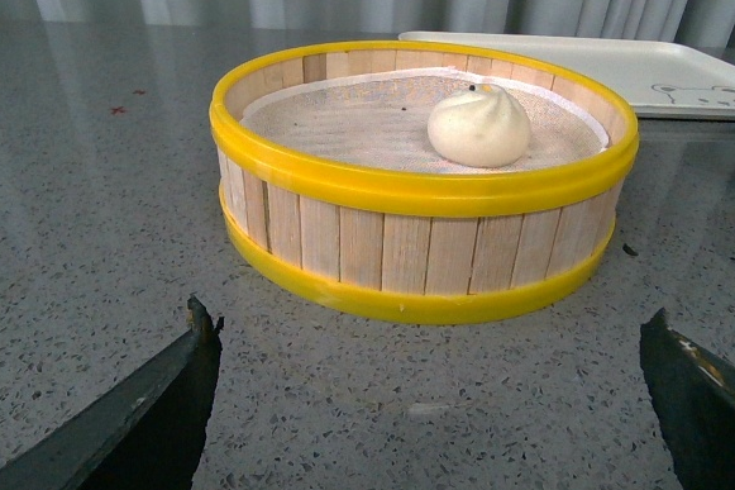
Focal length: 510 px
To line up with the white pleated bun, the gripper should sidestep right.
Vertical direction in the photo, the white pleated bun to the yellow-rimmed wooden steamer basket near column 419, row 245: down.
